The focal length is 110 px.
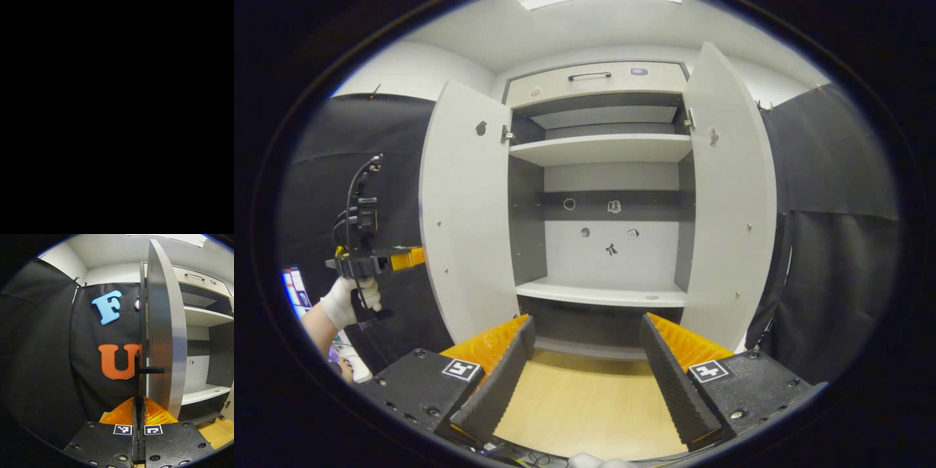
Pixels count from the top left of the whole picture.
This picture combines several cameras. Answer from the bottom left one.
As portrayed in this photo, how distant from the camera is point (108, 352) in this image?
0.733 meters

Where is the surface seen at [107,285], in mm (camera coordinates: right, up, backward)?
(-118, 651, -748)

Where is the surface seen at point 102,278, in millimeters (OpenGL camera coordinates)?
(-186, 765, -762)

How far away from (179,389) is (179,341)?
0.202 ft

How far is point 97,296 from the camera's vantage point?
753 millimetres

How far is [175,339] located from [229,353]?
1.690 feet

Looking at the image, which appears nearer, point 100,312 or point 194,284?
point 194,284

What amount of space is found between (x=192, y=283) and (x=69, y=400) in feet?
3.647

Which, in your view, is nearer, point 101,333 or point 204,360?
point 204,360

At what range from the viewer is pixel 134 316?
717 mm

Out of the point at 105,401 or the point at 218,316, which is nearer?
the point at 218,316

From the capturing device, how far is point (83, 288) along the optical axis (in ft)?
2.567

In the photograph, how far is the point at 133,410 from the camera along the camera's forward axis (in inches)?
3.68

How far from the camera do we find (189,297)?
370 millimetres

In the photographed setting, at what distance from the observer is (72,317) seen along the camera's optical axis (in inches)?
30.54

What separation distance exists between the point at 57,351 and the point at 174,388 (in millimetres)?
782

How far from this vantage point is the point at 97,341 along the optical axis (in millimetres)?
748
